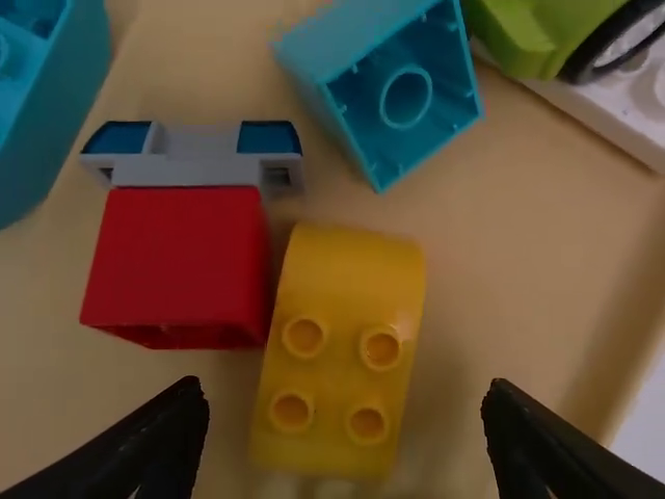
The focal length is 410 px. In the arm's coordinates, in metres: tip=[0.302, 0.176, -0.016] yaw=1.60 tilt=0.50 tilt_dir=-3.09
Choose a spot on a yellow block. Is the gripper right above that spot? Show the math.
Yellow block: pixel (338, 352)
Where the gripper would land: (343, 400)
Gap right in the image ≈ -0.001 m
Gap up in the image ≈ 0.013 m
Image right, in the arm's axes = (cos(yaw), sin(yaw)) = (cos(1.60), sin(1.60)) = (-0.029, 1.000)
Image up, in the arm's axes = (-sin(yaw), cos(yaw)) = (-1.000, -0.029)
Move = gap right × image right + gap up × image up = -0.001 × (-0.029, 1.000) + 0.013 × (-1.000, -0.029) = (-0.013, -0.001) m
New position = tip + move = (0.302, 0.176) + (-0.013, -0.001) = (0.289, 0.175) m
Length of the move = √((-0.013)² + (-0.001)²) = 0.013 m
Lined up (within 0.02 m)? 0.013 < 0.02, so yes
